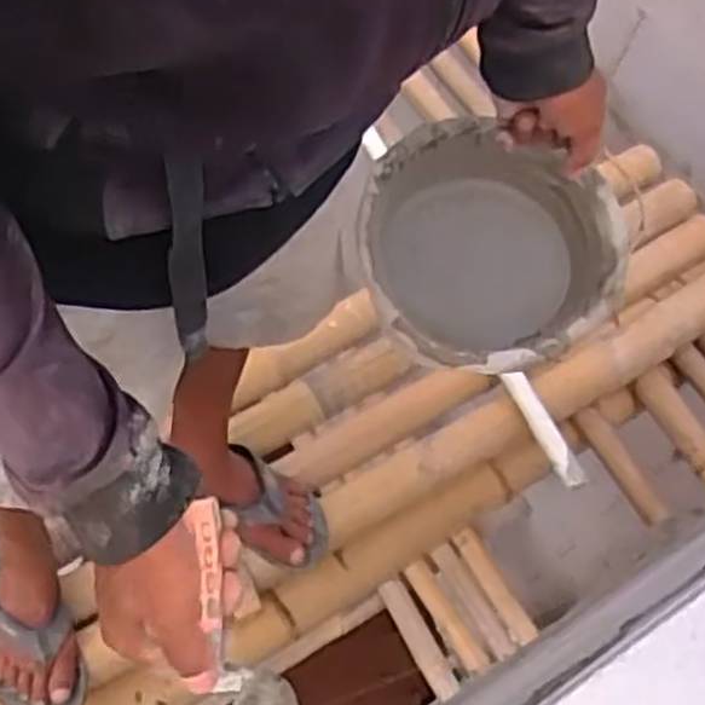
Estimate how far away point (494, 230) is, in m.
0.818
